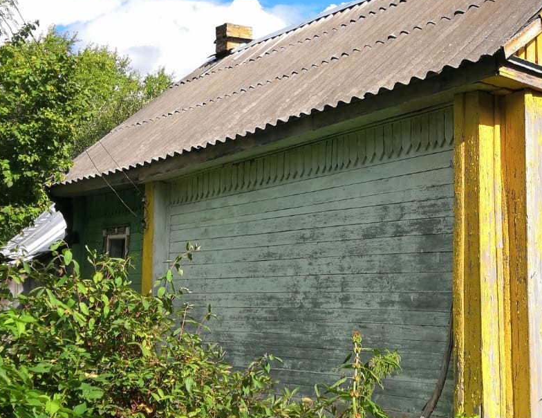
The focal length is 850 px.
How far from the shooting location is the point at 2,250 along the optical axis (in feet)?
36.8

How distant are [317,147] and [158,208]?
3241 mm

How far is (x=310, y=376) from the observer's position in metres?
8.16

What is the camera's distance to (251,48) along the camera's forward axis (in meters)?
14.7

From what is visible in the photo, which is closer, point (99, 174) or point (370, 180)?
point (370, 180)

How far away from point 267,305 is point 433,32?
3259mm

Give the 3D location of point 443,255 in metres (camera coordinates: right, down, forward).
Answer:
(1.39, 0.37, 6.75)

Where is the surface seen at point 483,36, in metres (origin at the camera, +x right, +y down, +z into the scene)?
(1.68, -1.37, 6.52)

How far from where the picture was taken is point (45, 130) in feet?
37.0

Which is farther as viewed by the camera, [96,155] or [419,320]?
[96,155]

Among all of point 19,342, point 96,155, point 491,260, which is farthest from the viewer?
point 96,155

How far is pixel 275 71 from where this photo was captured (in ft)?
35.8

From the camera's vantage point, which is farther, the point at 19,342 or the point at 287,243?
the point at 287,243

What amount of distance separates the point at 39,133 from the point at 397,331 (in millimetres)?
6119

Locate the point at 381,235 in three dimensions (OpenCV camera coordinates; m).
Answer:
(0.97, 0.23, 7.41)

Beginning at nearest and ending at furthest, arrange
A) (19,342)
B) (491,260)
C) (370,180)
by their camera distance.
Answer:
(19,342)
(491,260)
(370,180)

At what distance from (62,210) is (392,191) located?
7.98 metres

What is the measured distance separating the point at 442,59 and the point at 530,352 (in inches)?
92.1

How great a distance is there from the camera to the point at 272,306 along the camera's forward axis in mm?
8816

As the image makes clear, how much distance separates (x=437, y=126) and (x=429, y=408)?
88.4 inches

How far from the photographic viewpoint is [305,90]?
341 inches

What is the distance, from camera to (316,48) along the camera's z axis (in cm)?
1070

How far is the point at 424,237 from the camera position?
6.95 m
